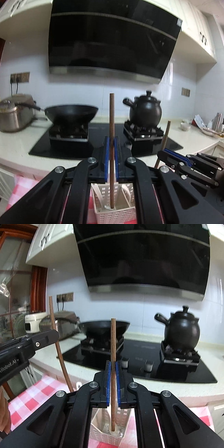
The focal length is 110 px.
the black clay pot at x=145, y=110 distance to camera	577 mm.
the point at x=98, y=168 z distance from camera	73 mm.
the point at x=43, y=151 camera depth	361 mm.
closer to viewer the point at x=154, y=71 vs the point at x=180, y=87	The point at x=154, y=71.
